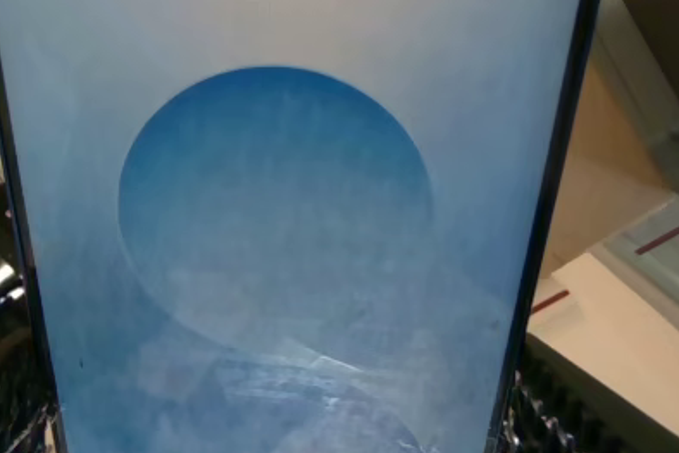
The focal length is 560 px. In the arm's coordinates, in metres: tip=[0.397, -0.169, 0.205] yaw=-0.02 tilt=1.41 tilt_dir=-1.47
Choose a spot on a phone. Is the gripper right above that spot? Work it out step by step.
Phone: at (288, 23)
Spot straight below the gripper: (274, 360)
Gap right in the picture: about 0.035 m
Gap up in the picture: about 0.010 m
Picture right, in the arm's axes = (cos(yaw), sin(yaw)) = (cos(-0.02), sin(-0.02)) = (1.000, -0.020)
Picture up, in the arm's axes = (-sin(yaw), cos(yaw)) = (0.020, 1.000)
Move = gap right * picture right + gap up * picture up = 0.035 * (1.000, -0.020) + 0.010 * (0.020, 1.000) = (0.035, 0.009) m
Goal = tip + move = (0.397, -0.169) + (0.035, 0.009) = (0.432, -0.160) m
Length of the move = sqrt(0.035^2 + 0.009^2) = 0.036 m
Lined up (within 0.02 m)? 0.036 >= 0.02, so no
